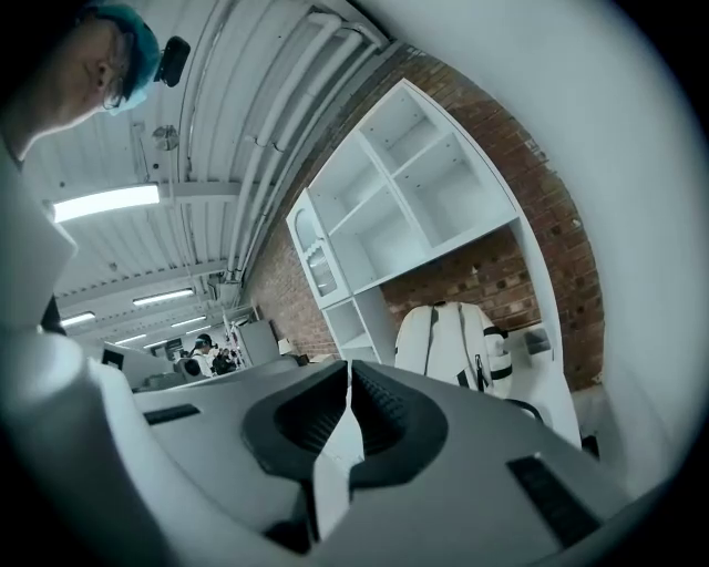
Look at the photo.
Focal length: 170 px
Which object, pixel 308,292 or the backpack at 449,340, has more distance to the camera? pixel 308,292
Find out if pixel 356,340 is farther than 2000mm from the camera nope
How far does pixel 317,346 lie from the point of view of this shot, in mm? 1759
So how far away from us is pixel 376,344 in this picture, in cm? 77.4
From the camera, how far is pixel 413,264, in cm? 56.1
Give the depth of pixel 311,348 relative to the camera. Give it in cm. 185.5
